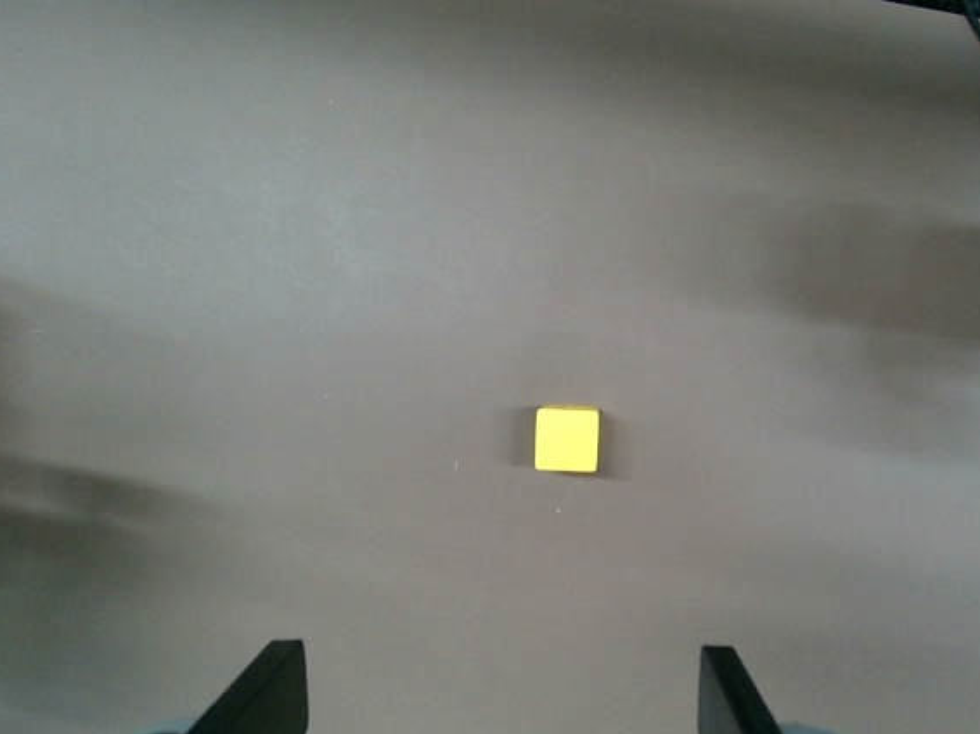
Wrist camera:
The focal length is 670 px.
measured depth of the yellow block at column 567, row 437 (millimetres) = 532
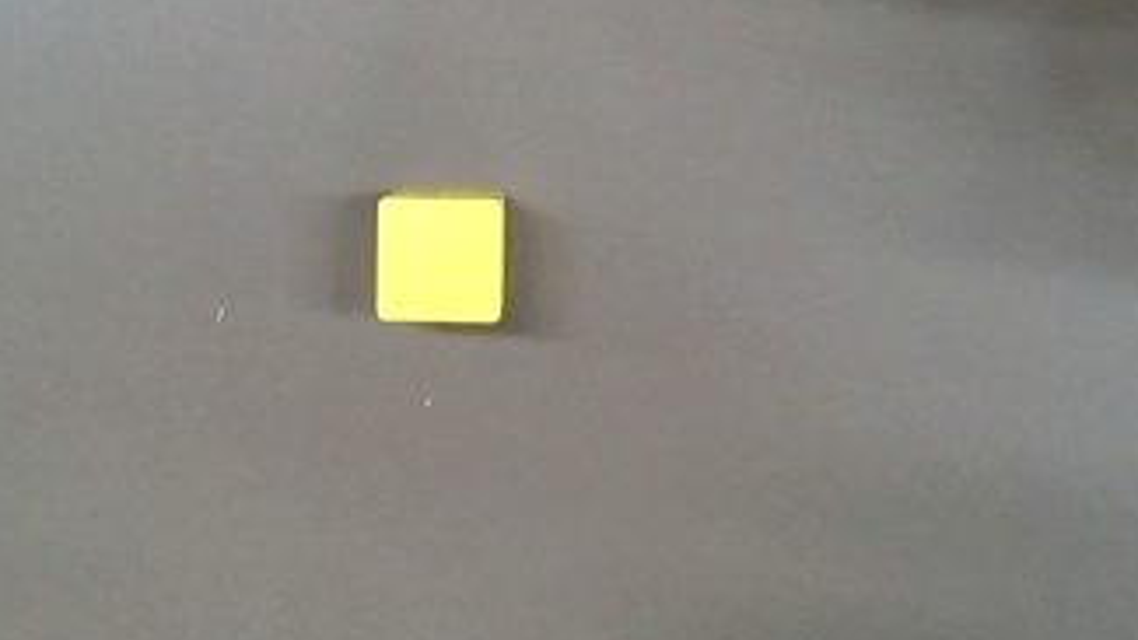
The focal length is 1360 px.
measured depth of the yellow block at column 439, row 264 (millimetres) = 534
